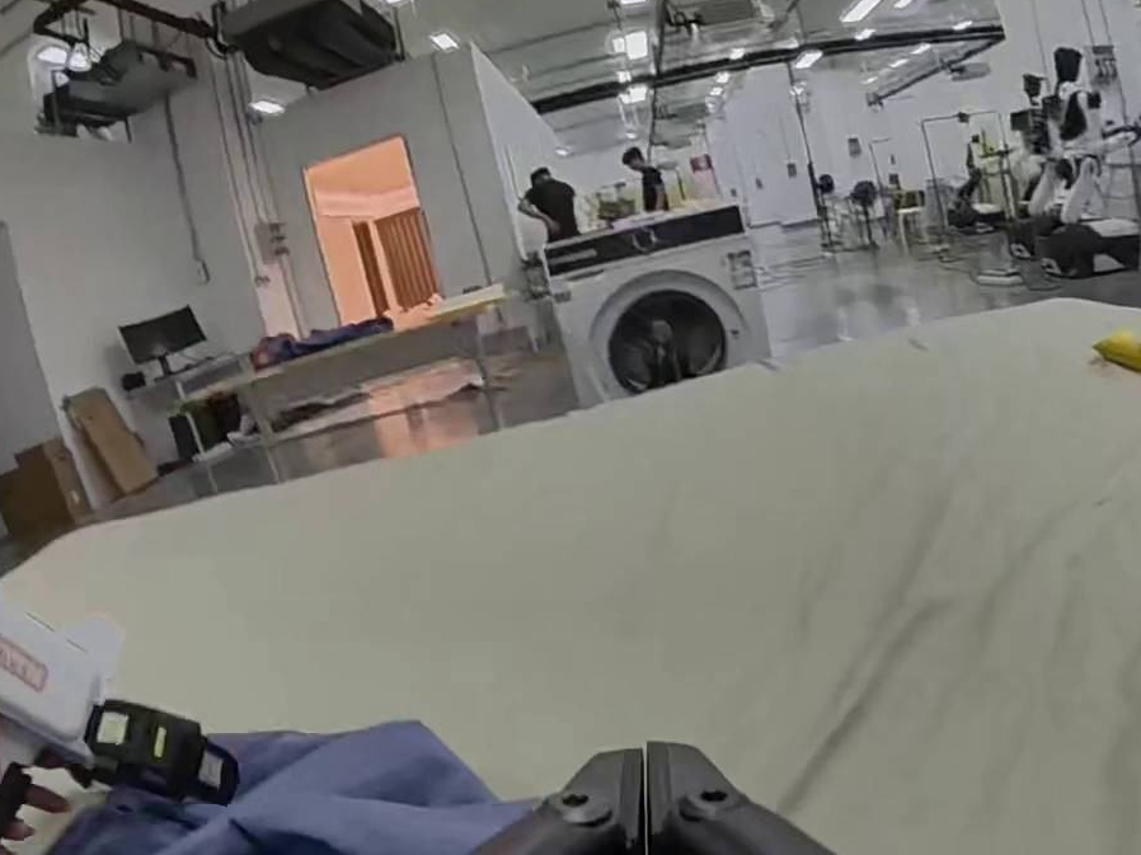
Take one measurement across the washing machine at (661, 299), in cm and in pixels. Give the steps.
True size ≈ 59.0 cm
Edges: (558, 326), (755, 275)
Size in the image = √((755 − 558)² + (326 − 275)²) = 203 px
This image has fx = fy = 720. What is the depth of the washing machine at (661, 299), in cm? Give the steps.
Depth = focal length × true size / size in the image = 720 × 59.0 / 203 = 209.3 cm
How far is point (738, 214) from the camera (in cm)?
200.4
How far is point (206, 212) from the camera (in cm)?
575.4
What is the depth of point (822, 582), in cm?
47.9
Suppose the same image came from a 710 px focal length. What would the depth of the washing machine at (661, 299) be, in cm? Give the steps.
Depth = focal length × true size / size in the image = 710 × 59.0 / 203 = 206.4 cm
